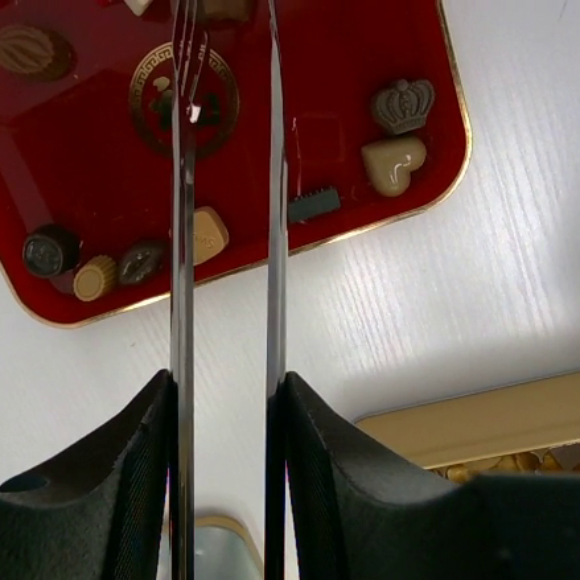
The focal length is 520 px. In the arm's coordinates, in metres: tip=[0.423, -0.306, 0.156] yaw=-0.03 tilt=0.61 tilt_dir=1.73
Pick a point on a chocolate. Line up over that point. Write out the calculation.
Chocolate: pixel (142, 260)
Going straight down, the gripper lands at: (262, 284)
Gap right in the image ≈ -0.062 m
Gap up in the image ≈ 0.013 m
Image right, in the arm's axes = (cos(yaw), sin(yaw)) = (cos(-0.03), sin(-0.03)) = (1.000, -0.030)
Image up, in the arm's axes = (-sin(yaw), cos(yaw)) = (0.030, 1.000)
Move = gap right × image right + gap up × image up = -0.062 × (1.000, -0.030) + 0.013 × (0.030, 1.000) = (-0.062, 0.015) m
Goal = tip + move = (0.423, -0.306) + (-0.062, 0.015) = (0.361, -0.291) m
Distance to move = √((-0.062)² + 0.015²) = 0.064 m
Lined up before moving (within 0.02 m)? 0.064 ≥ 0.02, so no
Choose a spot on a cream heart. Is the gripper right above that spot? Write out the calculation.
Cream heart: pixel (391, 159)
Going straight down, the gripper lands at: (262, 284)
Gap right in the image ≈ 0.059 m
Gap up in the image ≈ 0.064 m
Image right, in the arm's axes = (cos(yaw), sin(yaw)) = (cos(-0.03), sin(-0.03)) = (1.000, -0.030)
Image up, in the arm's axes = (-sin(yaw), cos(yaw)) = (0.030, 1.000)
Move = gap right × image right + gap up × image up = 0.059 × (1.000, -0.030) + 0.064 × (0.030, 1.000) = (0.061, 0.062) m
Goal = tip + move = (0.423, -0.306) + (0.061, 0.062) = (0.484, -0.244) m
Distance to move = √(0.061² + 0.062²) = 0.087 m
Lined up (within 0.02 m)? 0.087 ≥ 0.02, so no
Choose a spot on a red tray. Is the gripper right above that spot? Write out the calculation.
Red tray: pixel (72, 151)
Going straight down, the gripper lands at: (262, 284)
Gap right in the image ≈ -0.100 m
Gap up in the image ≈ 0.068 m
Image right, in the arm's axes = (cos(yaw), sin(yaw)) = (cos(-0.03), sin(-0.03)) = (1.000, -0.030)
Image up, in the arm's axes = (-sin(yaw), cos(yaw)) = (0.030, 1.000)
Move = gap right × image right + gap up × image up = -0.100 × (1.000, -0.030) + 0.068 × (0.030, 1.000) = (-0.098, 0.071) m
Goal = tip + move = (0.423, -0.306) + (-0.098, 0.071) = (0.325, -0.235) m
Distance to move = √((-0.098)² + 0.071²) = 0.121 m
Lined up (within 0.02 m)? 0.121 ≥ 0.02, so no
